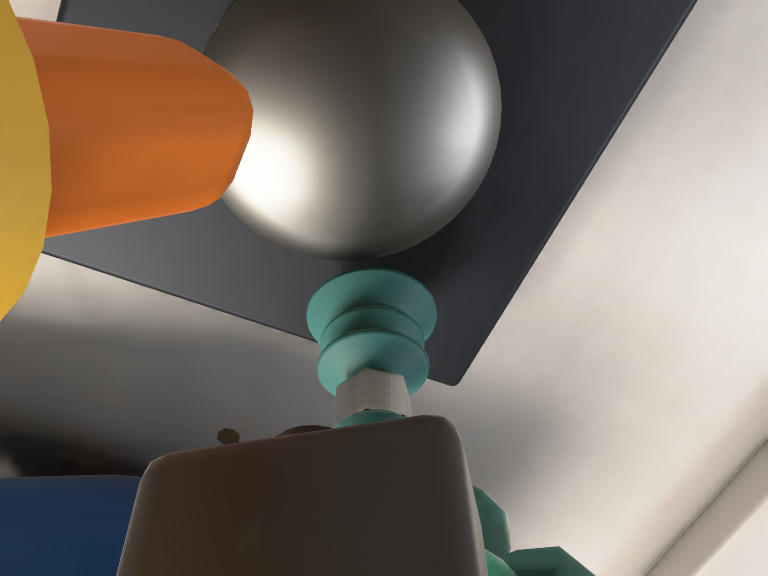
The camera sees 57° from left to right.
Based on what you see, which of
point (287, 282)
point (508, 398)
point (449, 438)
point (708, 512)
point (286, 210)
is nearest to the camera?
point (449, 438)

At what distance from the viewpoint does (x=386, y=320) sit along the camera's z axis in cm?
12.4

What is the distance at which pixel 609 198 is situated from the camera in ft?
0.55

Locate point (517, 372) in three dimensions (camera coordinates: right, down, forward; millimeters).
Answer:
(36, 23, 192)

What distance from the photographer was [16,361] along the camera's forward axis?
0.17 m

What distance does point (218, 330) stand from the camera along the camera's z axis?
17.5 centimetres

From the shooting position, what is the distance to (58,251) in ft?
0.45

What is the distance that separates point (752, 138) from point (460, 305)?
8.0 cm

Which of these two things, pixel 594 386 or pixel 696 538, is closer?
pixel 594 386

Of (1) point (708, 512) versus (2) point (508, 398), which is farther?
(1) point (708, 512)

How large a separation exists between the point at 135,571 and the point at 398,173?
0.256ft

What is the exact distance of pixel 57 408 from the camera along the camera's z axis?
182 millimetres

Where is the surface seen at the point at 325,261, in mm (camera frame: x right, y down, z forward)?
(-12, -5, 143)

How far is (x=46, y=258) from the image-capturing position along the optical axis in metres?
0.16

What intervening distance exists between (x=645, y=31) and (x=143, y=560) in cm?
11.7

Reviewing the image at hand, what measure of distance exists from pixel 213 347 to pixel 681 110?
124 mm

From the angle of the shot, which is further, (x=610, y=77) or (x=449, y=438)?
(x=610, y=77)

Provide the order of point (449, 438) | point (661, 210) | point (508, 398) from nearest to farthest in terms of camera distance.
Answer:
point (449, 438) → point (661, 210) → point (508, 398)

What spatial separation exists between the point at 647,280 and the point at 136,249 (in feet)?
0.41

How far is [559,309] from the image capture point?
18.3cm

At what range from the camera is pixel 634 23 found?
0.413 ft

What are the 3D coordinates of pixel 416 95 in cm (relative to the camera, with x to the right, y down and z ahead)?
(0.5, -3.1, 11.4)
